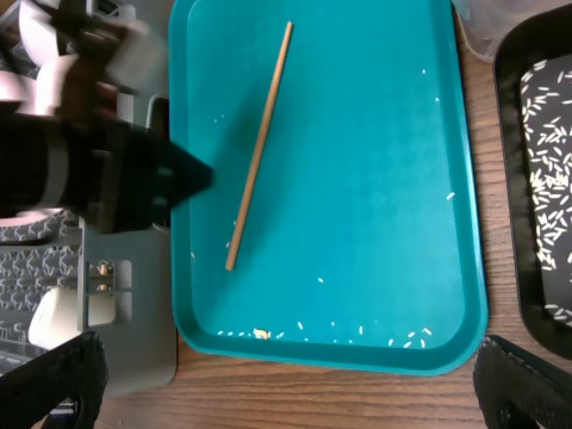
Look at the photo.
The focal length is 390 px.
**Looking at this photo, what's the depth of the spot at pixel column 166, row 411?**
42.7 cm

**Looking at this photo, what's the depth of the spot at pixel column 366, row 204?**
30.3 cm

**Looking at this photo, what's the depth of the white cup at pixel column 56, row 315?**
36.6 cm

